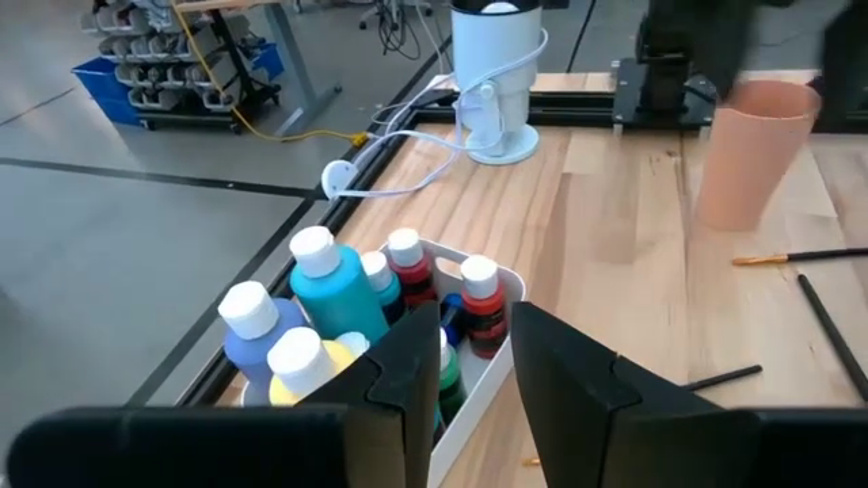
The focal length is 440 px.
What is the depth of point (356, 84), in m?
3.07
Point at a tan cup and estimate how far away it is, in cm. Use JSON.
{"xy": [764, 119], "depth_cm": 35.5}
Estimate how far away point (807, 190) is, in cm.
46.5
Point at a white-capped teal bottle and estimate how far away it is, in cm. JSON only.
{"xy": [330, 285], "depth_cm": 28.4}
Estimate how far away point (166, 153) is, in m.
2.77
